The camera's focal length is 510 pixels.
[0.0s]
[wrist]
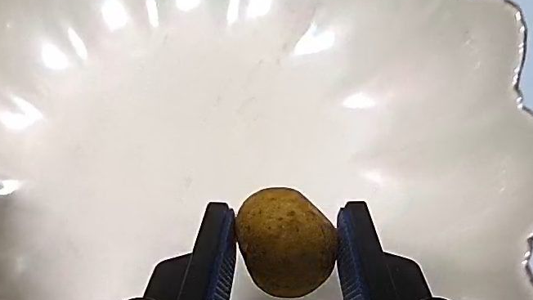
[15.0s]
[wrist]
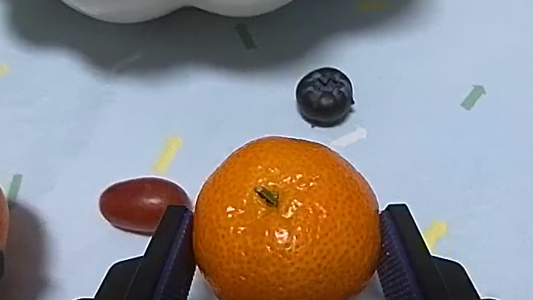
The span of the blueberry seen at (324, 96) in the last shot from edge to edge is 0.021 m.
